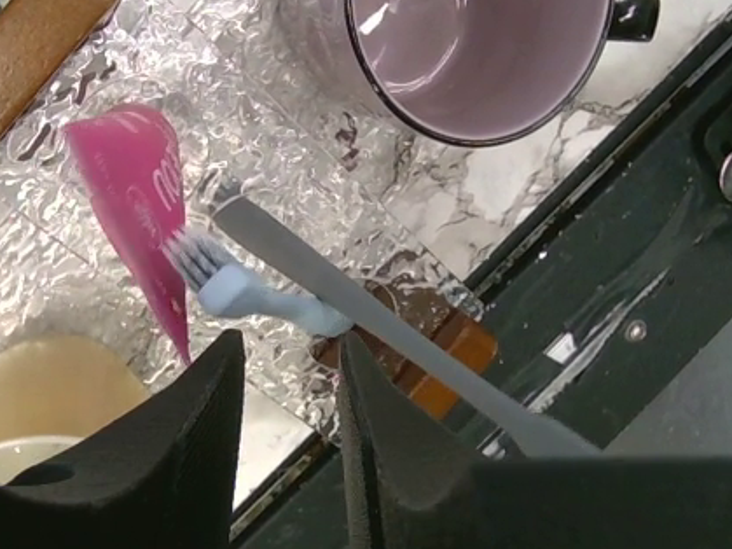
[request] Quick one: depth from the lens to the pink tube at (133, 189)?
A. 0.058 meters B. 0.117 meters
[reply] B
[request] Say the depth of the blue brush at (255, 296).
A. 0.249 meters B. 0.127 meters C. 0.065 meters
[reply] B
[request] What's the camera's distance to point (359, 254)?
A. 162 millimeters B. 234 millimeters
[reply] B
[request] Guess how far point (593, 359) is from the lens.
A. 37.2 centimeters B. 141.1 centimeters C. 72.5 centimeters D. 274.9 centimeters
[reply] A
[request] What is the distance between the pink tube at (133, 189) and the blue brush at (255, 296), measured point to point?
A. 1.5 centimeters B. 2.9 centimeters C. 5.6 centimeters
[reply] B
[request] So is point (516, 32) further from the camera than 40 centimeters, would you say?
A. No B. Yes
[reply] A
